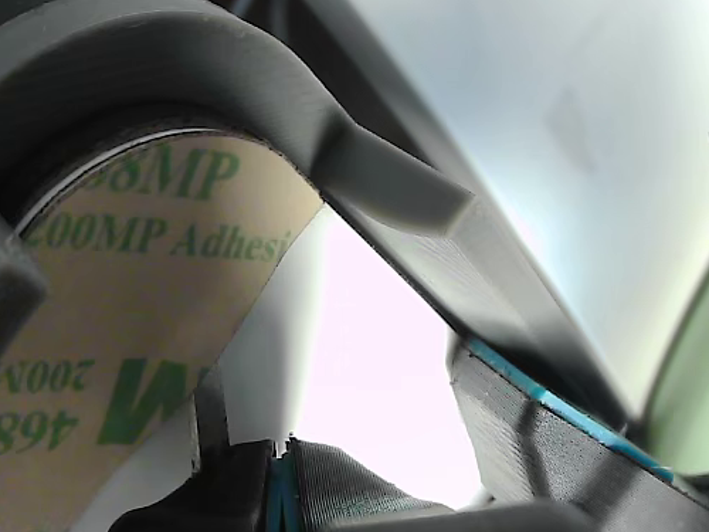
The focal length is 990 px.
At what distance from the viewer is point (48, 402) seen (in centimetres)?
9.8

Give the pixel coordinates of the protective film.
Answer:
[116, 349]

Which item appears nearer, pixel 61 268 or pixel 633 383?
pixel 61 268

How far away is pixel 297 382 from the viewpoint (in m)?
0.128

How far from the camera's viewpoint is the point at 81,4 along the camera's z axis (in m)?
0.093

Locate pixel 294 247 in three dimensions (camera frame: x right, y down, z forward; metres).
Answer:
(-0.007, -0.002, 0.114)

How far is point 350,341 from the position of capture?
13.1 centimetres

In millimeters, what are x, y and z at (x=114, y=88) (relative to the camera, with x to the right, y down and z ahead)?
(-24, -18, 93)

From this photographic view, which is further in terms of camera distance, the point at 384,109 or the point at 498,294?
the point at 384,109

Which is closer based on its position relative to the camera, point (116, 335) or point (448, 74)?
point (116, 335)

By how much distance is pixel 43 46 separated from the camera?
0.286 feet

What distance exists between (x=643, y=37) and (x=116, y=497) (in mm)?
290

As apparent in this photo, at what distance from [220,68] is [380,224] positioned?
0.091 feet

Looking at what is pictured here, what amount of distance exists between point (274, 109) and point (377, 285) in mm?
31

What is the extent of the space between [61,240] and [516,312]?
6.3 cm

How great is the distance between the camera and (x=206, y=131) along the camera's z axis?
9.6 centimetres

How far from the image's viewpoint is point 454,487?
0.577 feet

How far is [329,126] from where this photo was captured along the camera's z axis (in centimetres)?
11.6
